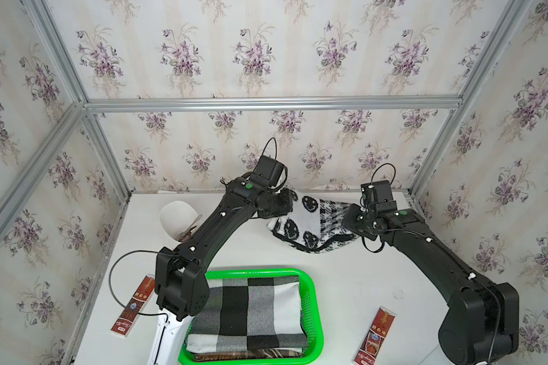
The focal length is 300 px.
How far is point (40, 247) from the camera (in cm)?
80.2
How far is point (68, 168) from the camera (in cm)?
92.4
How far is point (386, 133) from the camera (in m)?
1.085
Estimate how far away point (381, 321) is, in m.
0.876
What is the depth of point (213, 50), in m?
0.871
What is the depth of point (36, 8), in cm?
75.0
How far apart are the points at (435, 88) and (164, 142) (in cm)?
91.9
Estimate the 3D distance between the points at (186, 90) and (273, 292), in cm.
68.4
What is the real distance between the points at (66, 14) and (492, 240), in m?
1.328
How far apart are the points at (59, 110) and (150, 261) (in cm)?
62.5
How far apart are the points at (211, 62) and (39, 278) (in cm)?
76.3
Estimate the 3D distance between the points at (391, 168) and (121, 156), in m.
1.040
